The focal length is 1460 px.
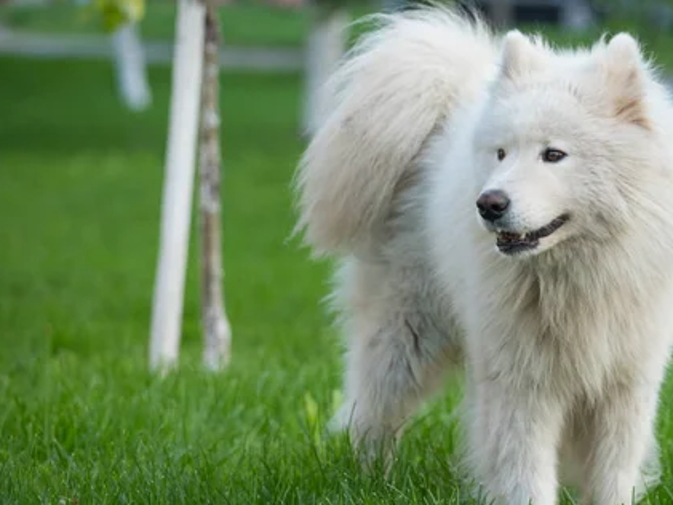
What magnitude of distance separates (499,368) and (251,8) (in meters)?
39.2

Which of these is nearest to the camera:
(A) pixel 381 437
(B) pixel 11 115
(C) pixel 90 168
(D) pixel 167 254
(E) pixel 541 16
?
(A) pixel 381 437

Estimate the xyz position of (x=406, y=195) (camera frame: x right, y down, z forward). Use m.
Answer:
(0.24, -0.19, 4.98)

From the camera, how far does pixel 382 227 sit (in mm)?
5049

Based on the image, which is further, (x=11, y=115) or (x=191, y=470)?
(x=11, y=115)

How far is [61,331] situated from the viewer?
7663 mm

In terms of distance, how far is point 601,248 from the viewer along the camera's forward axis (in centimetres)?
414

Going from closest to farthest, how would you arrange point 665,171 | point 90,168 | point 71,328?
point 665,171 < point 71,328 < point 90,168

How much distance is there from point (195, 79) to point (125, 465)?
2.40m

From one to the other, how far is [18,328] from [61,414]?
302 cm

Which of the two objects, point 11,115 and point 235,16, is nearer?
point 11,115

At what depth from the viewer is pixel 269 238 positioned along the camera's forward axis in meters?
12.1

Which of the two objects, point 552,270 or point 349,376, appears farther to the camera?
point 349,376

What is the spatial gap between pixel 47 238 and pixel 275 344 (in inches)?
175

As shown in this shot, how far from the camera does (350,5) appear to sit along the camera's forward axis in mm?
16537

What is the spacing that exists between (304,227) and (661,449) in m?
1.49

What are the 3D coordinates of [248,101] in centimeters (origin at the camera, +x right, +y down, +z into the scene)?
(-144, -247, 2401)

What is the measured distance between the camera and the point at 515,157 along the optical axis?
13.3 ft

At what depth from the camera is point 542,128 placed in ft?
13.3

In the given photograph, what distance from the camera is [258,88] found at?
85.7 feet

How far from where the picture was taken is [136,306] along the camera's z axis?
9.26m

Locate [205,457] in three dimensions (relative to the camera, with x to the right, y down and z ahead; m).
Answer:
(-0.41, 0.64, 4.55)

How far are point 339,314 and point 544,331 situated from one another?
1235 mm
